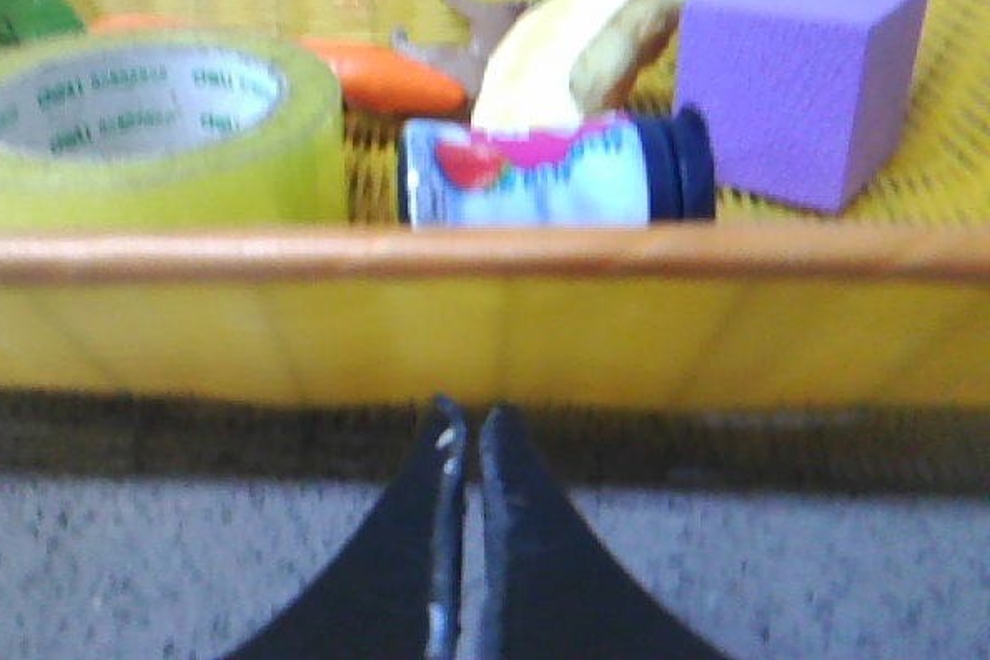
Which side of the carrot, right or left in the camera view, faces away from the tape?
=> right
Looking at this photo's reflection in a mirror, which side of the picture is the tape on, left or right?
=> right
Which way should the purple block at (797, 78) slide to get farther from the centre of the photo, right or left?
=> right
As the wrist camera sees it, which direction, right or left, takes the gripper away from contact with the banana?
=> left
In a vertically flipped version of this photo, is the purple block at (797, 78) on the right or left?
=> right
